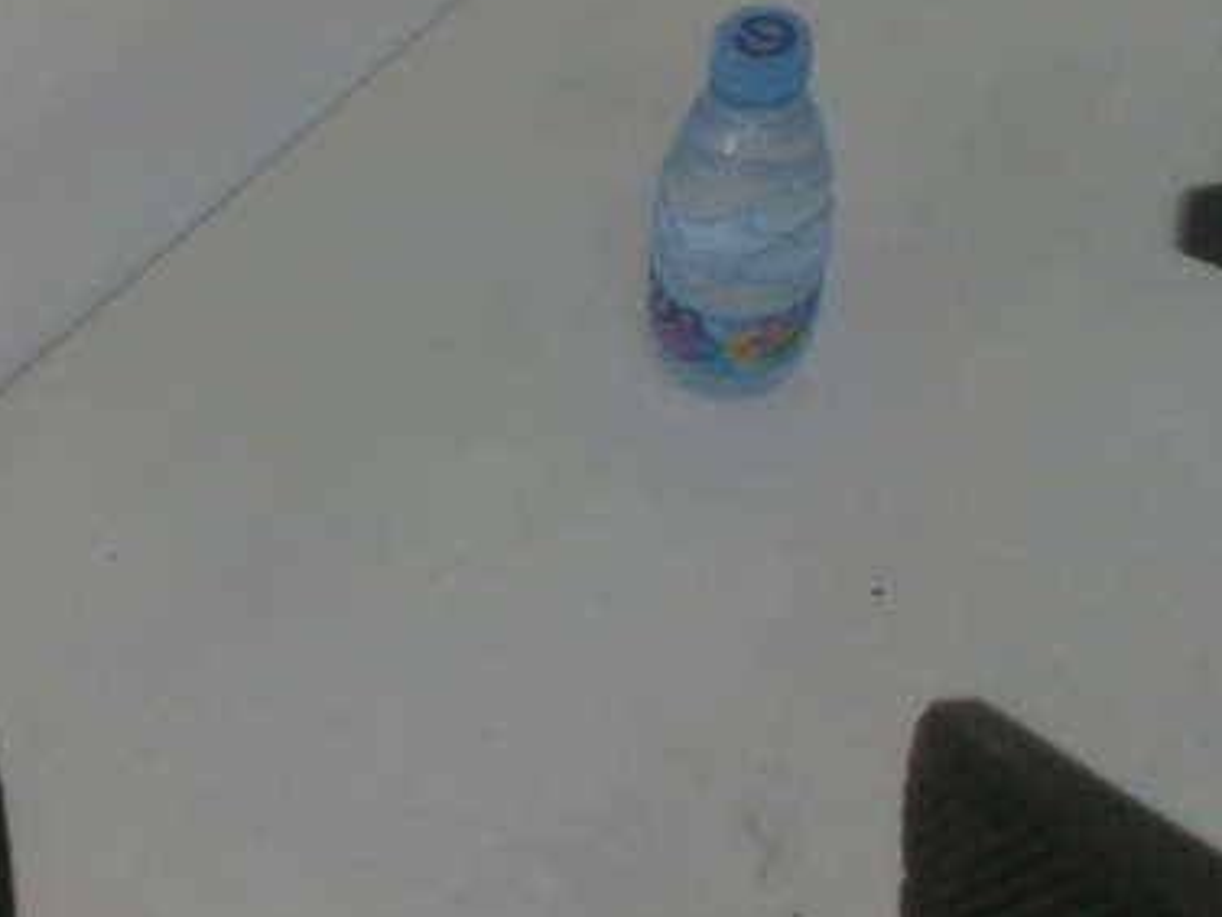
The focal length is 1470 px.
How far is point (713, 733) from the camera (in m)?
0.52
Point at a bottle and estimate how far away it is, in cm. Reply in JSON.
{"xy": [745, 199], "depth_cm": 48.4}
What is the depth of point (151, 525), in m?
0.61
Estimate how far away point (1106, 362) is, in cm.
57.1
